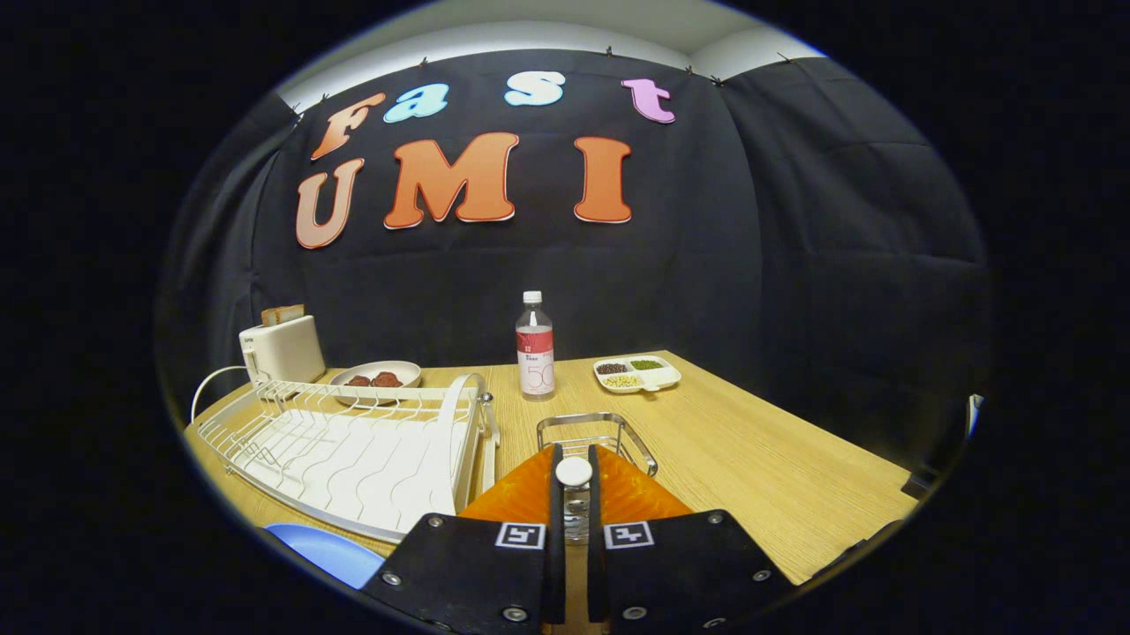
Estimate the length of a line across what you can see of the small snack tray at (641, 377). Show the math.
Physical size ~ 15.5 cm
Opposite edges: (596, 376), (678, 371)
Size in the image = sqrt((678 - 596)**2 + (376 - 371)**2) = 82 px
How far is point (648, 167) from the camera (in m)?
0.666
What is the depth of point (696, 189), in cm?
68.7
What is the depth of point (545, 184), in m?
0.641
